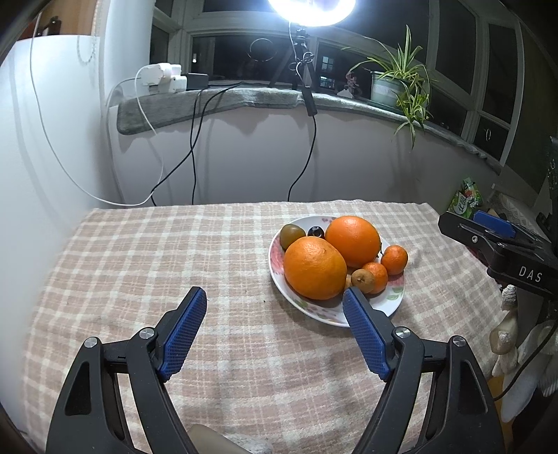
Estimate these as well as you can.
Depth-wise, the point at (x=281, y=150) or the point at (x=405, y=181): which comes first?

point at (x=281, y=150)

Does the point at (x=423, y=335) or the point at (x=164, y=111) sit farther from the camera?

point at (x=164, y=111)

the depth at the point at (x=361, y=229)? Report lengths in inches. Number only.

9.7

Who's farther from the camera here, the point at (x=451, y=221) or the point at (x=406, y=345)?

point at (x=451, y=221)

Please determine how far apart the point at (x=451, y=221) and the point at (x=406, y=345) are. Report lengths in inches. Number only.

4.5

